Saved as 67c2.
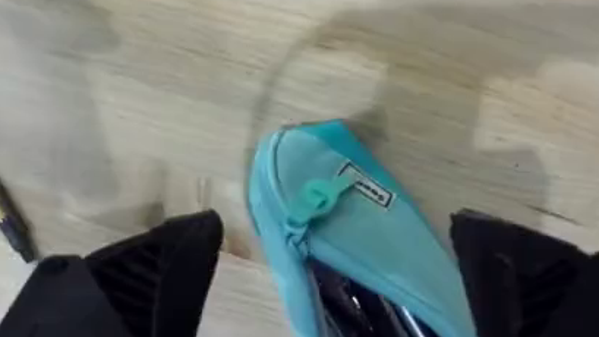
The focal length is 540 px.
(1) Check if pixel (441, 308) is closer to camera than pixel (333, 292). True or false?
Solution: true
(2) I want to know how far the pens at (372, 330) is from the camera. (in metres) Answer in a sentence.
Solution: In this image, the depth of the pens at (372, 330) is roughly 0.311 m.
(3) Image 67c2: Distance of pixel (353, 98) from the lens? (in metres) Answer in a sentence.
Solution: Judging by eye, pixel (353, 98) is 0.331 m from the camera.
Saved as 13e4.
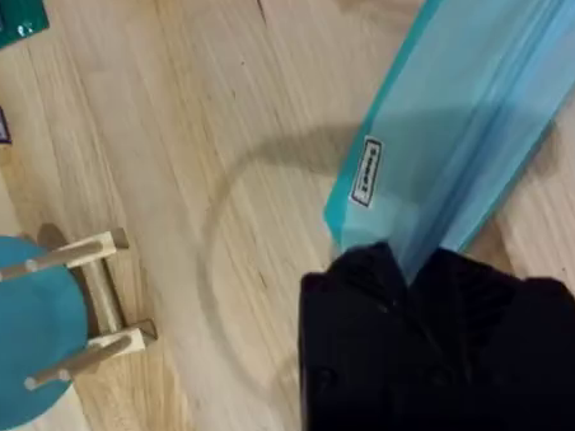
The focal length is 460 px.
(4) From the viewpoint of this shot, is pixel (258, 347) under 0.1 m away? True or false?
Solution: false
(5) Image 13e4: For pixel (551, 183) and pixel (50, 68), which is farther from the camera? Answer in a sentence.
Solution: Of pixel (551, 183) and pixel (50, 68), the more distant from the viewpoint is pixel (50, 68).
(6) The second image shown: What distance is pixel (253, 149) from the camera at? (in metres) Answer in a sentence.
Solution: Looking through the camera, pixel (253, 149) is about 0.294 m away.
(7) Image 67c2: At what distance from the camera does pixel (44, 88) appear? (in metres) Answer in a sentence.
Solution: From where the picture was taken, pixel (44, 88) is about 0.358 m away.
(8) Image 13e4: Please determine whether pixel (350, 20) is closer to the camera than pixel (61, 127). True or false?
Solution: true
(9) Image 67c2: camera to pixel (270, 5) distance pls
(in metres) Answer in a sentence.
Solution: Pixel (270, 5) has a depth from the camera of 0.331 m.
